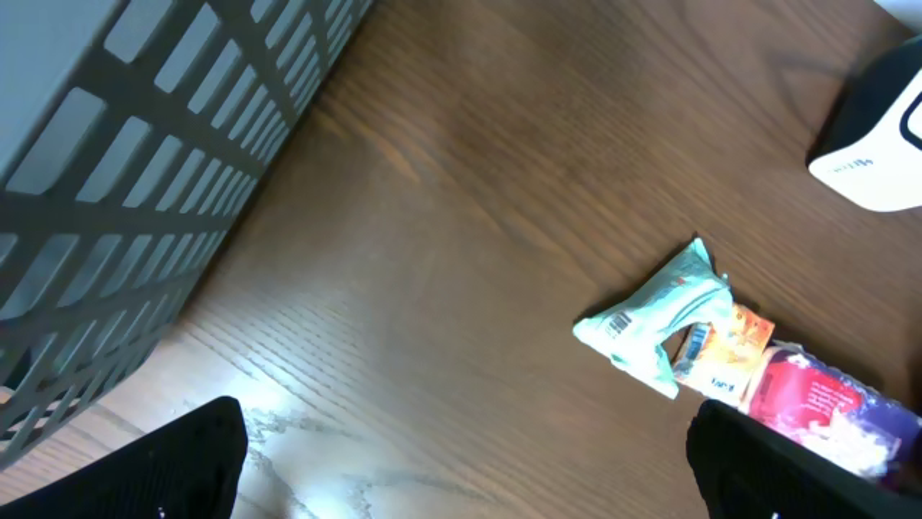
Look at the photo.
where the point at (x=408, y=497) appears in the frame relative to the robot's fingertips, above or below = below
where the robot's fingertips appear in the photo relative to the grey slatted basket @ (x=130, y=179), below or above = below
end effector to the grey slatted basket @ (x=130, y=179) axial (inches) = 2.8
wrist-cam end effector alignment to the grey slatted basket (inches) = 4.1 left, 1.2 up
